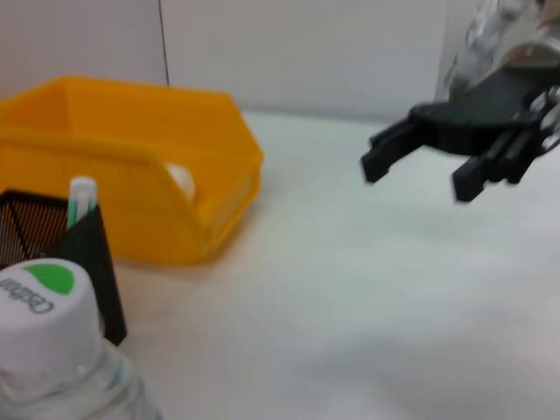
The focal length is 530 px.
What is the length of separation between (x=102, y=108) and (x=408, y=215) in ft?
1.054

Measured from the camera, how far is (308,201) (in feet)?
1.835

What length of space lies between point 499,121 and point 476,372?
167mm

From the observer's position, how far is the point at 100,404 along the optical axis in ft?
0.524

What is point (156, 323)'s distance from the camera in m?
0.396

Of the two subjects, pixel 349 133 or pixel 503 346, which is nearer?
pixel 503 346

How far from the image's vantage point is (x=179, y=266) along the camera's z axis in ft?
1.504

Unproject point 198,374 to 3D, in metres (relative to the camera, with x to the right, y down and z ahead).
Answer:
(-0.050, 0.107, 0.352)

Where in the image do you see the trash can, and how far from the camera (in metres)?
[122, 149], 0.390 metres

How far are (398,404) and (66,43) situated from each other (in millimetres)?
517

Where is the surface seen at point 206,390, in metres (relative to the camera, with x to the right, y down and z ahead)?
(-0.043, 0.114, 0.341)

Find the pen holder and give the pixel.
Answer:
(52, 236)

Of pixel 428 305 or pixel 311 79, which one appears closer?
pixel 428 305

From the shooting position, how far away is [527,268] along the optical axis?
45.3cm

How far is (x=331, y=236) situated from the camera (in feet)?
1.636

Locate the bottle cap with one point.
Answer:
(44, 306)

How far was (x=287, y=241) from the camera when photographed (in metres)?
0.492

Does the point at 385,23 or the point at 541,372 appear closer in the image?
the point at 541,372

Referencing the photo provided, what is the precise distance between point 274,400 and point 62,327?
0.217 meters

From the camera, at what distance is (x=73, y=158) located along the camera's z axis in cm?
41.3
